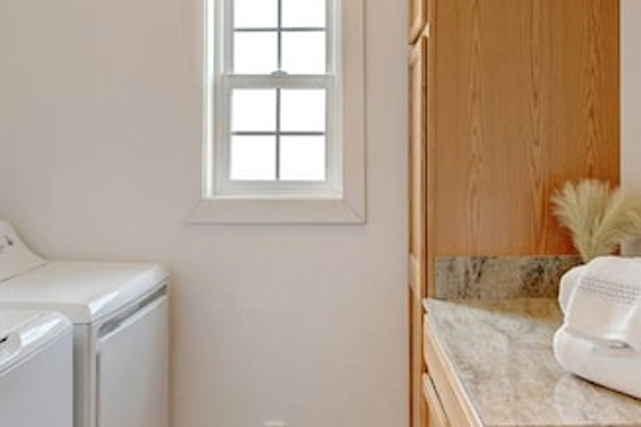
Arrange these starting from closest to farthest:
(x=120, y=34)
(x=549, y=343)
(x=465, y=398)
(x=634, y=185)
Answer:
(x=465, y=398)
(x=549, y=343)
(x=634, y=185)
(x=120, y=34)

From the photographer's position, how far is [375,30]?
2560mm

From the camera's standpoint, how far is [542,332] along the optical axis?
1793 mm

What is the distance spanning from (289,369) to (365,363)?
261 millimetres

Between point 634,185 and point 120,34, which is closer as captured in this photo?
point 634,185

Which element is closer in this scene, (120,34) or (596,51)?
(596,51)

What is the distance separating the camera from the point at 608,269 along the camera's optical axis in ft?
4.54

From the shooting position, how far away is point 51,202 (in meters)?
2.53

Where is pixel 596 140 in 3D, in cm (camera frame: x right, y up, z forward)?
(74, 20, 212)

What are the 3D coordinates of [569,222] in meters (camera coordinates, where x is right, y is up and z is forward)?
(0.62, -0.02, 2.00)

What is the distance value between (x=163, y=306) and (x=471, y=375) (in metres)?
1.26

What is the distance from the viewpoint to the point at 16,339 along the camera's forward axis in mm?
1404

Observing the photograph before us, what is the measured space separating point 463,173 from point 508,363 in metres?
0.70

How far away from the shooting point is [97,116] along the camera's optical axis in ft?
8.27

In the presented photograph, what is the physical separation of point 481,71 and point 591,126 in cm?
33

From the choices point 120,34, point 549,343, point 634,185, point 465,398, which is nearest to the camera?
point 465,398

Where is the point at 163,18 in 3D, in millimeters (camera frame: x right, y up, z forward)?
(-540, 673, 2517)

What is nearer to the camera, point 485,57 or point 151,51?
point 485,57

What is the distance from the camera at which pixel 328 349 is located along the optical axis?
8.62ft

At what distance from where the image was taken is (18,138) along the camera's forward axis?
251 centimetres

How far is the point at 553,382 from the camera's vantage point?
1396mm

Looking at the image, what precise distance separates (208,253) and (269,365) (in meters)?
0.44

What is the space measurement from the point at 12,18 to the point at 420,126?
4.74 ft
